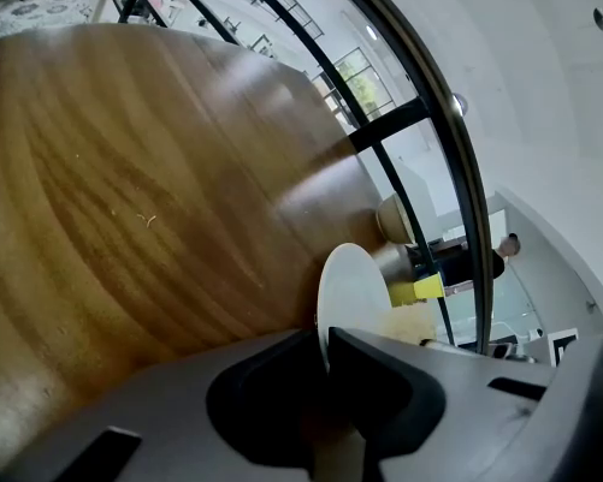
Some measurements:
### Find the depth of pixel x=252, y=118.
136 millimeters

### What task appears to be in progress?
The gripper appears to be grasping or placing a white plate.

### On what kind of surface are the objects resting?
They are resting on a glossy brown wooden surface that appears to be a tabletop.

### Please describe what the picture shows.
A gripper with black fingers holds or touches a white plate at a brown wooden surface, with a yellow object and a bowl-like object nearby, and a person in a bright room in the background.

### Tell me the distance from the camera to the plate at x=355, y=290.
148 millimeters

